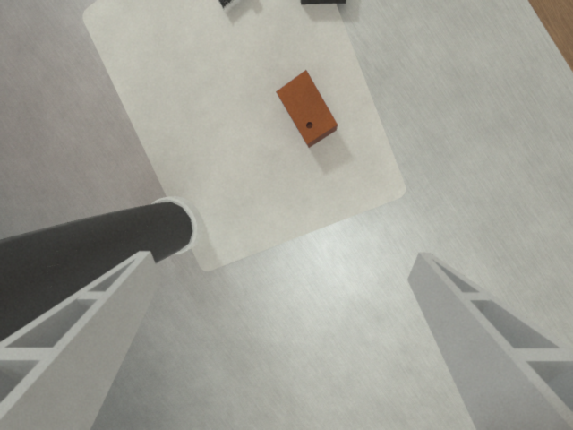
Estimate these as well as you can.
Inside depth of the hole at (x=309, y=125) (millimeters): 13
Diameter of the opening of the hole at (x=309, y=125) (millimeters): 8
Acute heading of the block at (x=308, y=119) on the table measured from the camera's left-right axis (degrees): 59
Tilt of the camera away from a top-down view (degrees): 13
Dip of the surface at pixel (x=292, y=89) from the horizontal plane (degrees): 0
